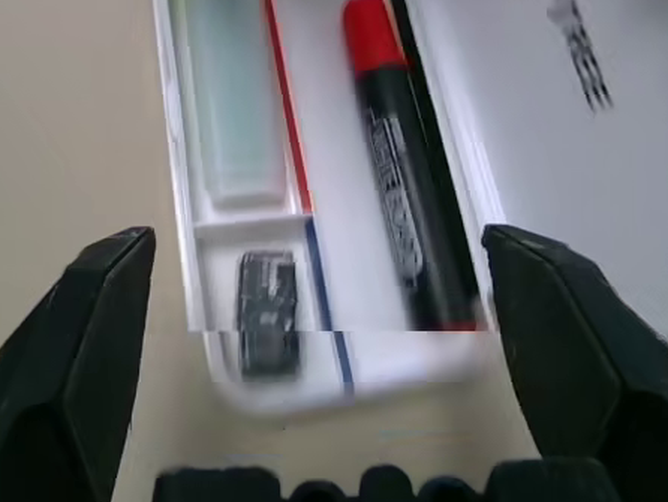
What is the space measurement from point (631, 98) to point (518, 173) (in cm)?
3.8

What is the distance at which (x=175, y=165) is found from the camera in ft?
0.592

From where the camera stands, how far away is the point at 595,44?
15.4 centimetres

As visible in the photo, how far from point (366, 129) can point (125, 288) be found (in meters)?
0.119

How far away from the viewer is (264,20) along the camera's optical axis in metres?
0.194

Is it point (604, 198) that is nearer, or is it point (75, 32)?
point (604, 198)

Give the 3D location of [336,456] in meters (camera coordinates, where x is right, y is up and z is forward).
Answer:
(0.000, -0.058, 0.173)

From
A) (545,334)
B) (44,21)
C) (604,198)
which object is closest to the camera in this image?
(545,334)

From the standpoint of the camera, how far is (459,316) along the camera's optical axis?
6.95 inches

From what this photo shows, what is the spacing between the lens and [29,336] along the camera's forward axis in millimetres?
81

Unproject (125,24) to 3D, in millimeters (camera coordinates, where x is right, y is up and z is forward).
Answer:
(-72, 78, 192)

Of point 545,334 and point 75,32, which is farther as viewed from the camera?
point 75,32

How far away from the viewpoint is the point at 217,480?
6.2cm

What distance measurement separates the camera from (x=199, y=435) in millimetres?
164

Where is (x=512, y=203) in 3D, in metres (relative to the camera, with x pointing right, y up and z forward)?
(0.053, 0.014, 0.180)

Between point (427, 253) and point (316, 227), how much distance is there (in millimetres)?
34

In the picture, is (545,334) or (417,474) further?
(417,474)

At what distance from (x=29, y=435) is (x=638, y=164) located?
0.140 metres

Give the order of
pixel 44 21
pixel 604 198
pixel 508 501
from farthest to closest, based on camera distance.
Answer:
pixel 44 21
pixel 604 198
pixel 508 501

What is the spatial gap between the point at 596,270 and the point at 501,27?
0.356ft

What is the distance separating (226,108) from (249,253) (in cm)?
4.9

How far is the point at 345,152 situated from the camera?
0.194 m

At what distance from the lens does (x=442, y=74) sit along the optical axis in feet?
0.656
